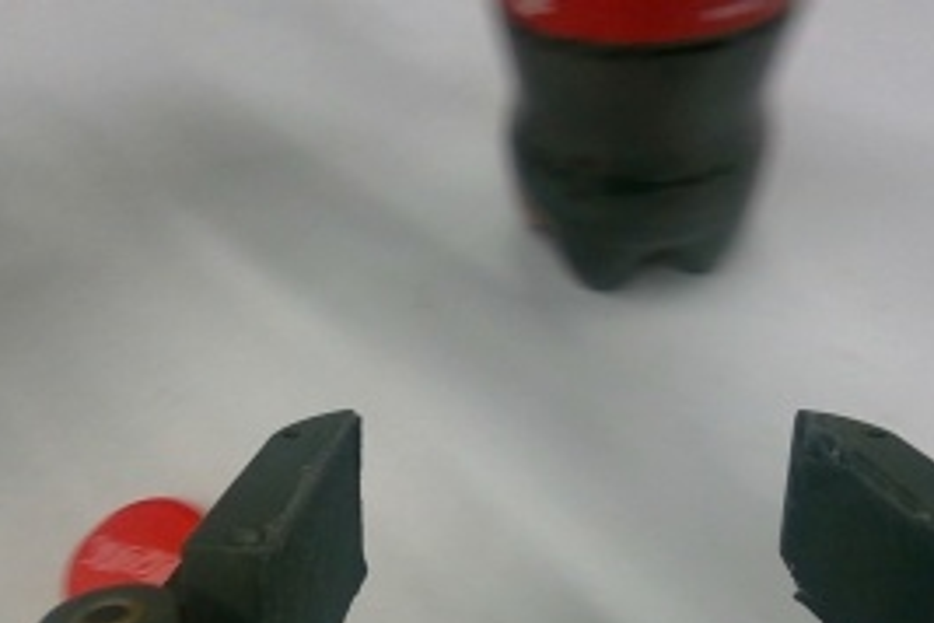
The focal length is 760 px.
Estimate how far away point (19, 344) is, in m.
0.201
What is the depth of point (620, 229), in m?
0.166
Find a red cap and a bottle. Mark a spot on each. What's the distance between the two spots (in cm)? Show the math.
Red cap: pixel (127, 551), depth ≈ 15.1 cm
Bottle: pixel (638, 124), depth ≈ 14.3 cm
Offset in the image plane ≈ 13.0 cm
Depth offset = 15.1 − 14.3 = 0.8 cm
Straight-line distance = √(offset in the image plane² + depth offset²) = √(13.0² + 0.8²) = 13.0 cm
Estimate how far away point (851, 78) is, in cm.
23.1
